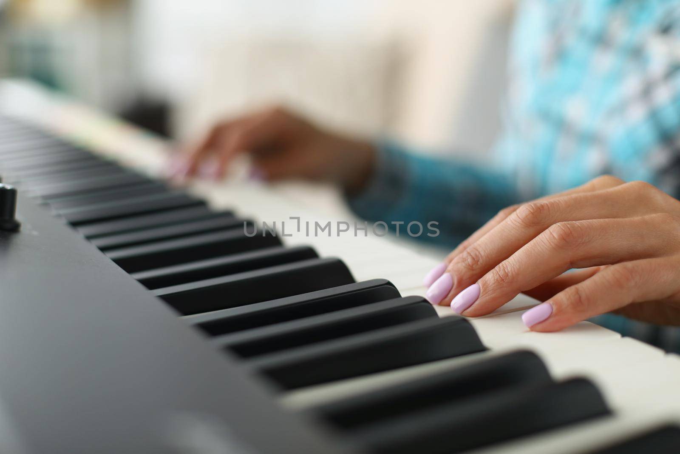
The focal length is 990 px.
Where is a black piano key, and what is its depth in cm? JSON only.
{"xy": [369, 353], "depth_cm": 35.1}
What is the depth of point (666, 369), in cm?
36.1
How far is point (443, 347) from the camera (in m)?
0.36
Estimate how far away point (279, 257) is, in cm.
43.8
